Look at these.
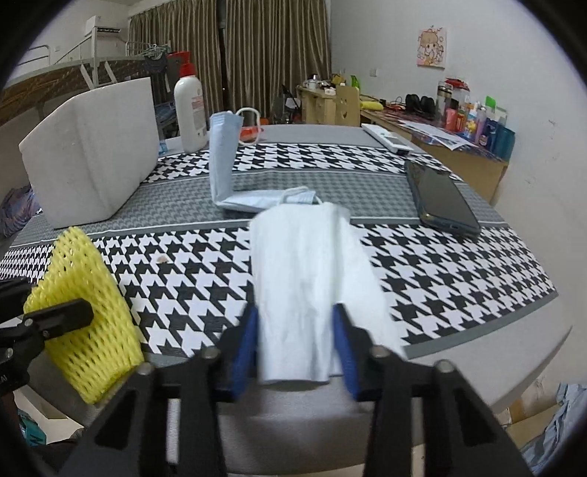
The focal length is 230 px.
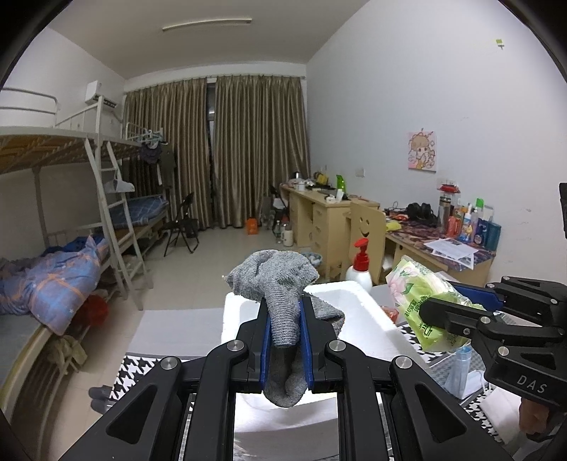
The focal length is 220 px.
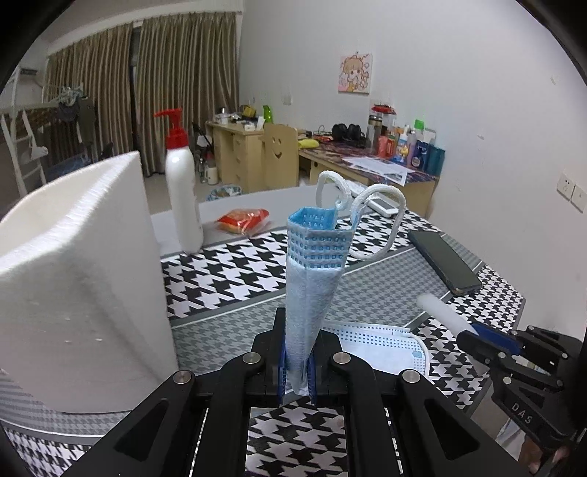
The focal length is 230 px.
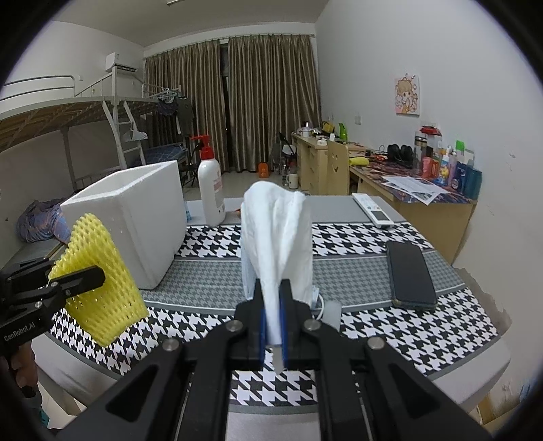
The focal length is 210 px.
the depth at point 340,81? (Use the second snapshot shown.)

85.1in

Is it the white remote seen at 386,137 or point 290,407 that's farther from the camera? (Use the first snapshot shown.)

the white remote seen at 386,137

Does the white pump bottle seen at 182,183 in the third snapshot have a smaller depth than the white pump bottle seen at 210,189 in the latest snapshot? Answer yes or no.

yes

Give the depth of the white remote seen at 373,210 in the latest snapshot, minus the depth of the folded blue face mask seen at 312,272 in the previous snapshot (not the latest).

15.7in

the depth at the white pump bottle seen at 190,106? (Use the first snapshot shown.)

12.4in

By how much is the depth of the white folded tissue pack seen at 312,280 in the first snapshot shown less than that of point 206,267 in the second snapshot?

86.9in

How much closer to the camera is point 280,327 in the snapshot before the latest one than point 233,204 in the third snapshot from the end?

139.1in

